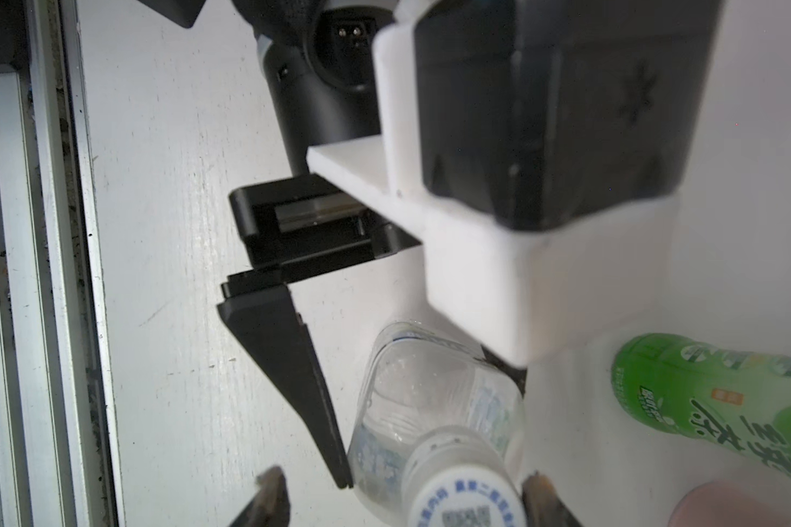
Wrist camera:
Left or right of the gripper: the white cap at 465,514?
Right

